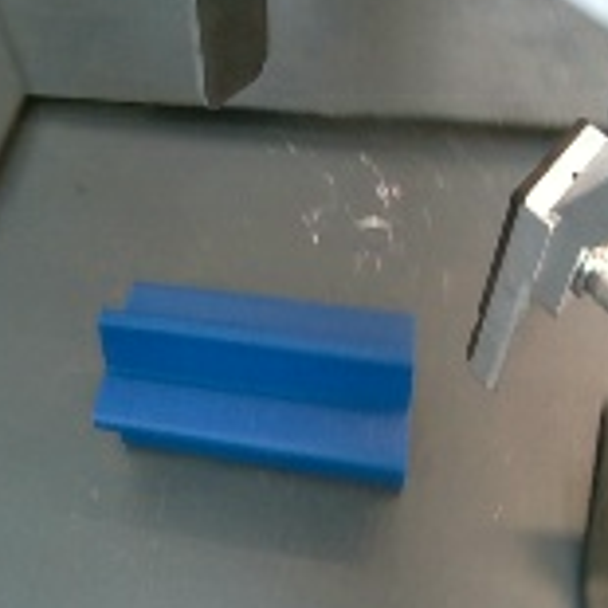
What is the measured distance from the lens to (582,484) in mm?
203

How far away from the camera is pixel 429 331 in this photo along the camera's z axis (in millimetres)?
235

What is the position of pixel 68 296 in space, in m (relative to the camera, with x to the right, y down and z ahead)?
(-0.097, -0.002, 0.254)

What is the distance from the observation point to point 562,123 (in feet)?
0.872

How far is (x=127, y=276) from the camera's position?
0.257 m

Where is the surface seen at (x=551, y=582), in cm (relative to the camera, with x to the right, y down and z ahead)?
(7.7, 6.5, 18.9)

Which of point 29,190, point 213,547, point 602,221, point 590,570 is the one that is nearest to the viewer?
point 602,221

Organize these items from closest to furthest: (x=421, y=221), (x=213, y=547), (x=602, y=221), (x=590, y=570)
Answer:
(x=602, y=221)
(x=590, y=570)
(x=213, y=547)
(x=421, y=221)

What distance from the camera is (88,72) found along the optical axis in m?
0.298

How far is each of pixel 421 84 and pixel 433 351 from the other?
96 millimetres

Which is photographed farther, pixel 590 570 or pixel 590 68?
pixel 590 68

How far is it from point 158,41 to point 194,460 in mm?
156

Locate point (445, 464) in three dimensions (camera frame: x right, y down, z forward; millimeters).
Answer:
(48, 41, 209)

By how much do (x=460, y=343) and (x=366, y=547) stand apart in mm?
70

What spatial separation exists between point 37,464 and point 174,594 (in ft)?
0.214

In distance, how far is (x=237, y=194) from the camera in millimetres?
275

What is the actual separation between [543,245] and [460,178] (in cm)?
16.4

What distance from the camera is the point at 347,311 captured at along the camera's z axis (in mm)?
209

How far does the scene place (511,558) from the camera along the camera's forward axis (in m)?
0.193

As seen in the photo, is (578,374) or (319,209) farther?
(319,209)

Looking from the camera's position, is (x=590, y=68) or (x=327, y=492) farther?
(x=590, y=68)

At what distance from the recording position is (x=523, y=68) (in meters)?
0.265

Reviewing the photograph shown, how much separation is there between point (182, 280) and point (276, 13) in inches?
3.99
